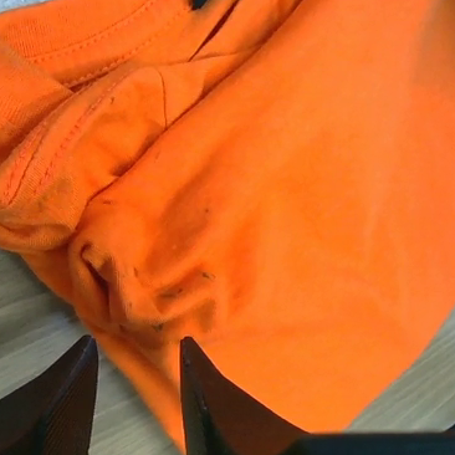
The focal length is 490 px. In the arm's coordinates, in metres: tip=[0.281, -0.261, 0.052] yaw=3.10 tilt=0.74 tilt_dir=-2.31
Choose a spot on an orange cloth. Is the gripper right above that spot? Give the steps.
Orange cloth: at (272, 173)
Where the gripper would land: (118, 333)
Offset right in the picture: about 0.058 m
Offset up in the picture: about 0.048 m
Picture right, in the arm's axes = (cos(yaw), sin(yaw)) = (cos(3.10), sin(3.10)) = (-0.999, 0.042)
Picture up, in the arm's axes = (-sin(yaw), cos(yaw)) = (-0.042, -0.999)
Move = offset right * picture right + offset up * picture up = 0.058 * (-0.999, 0.042) + 0.048 * (-0.042, -0.999) = (-0.060, -0.046) m
Target = tip + move = (0.281, -0.261) + (-0.060, -0.046) = (0.221, -0.307) m
Distance to move = sqrt((-0.060)^2 + (-0.046)^2) = 0.076 m
Lined up (within 0.02 m)? 0.076 >= 0.02, so no
